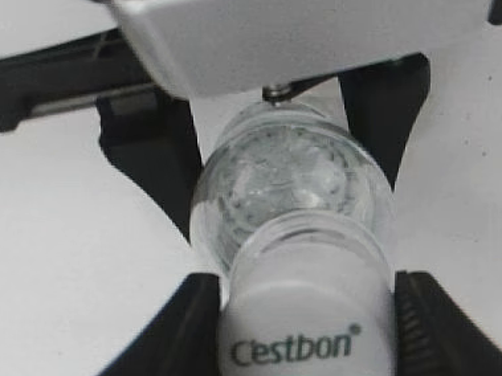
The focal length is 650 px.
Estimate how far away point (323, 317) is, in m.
0.11
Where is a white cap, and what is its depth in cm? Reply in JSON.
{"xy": [307, 319], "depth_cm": 10.7}
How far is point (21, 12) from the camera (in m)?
0.26
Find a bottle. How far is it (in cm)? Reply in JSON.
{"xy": [293, 200], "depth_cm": 15.5}
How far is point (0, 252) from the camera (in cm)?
27.7
